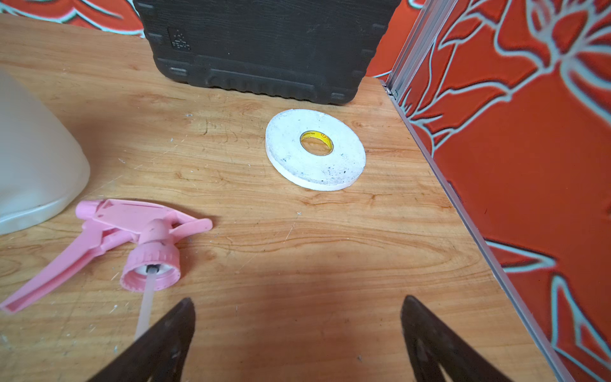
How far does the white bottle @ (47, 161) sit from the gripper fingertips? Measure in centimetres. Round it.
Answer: 19cm away.
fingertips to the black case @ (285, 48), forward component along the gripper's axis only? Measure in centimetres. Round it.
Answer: 23cm in the pointing direction.
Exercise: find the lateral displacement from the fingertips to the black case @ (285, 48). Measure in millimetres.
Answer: My estimate is 19mm to the left.
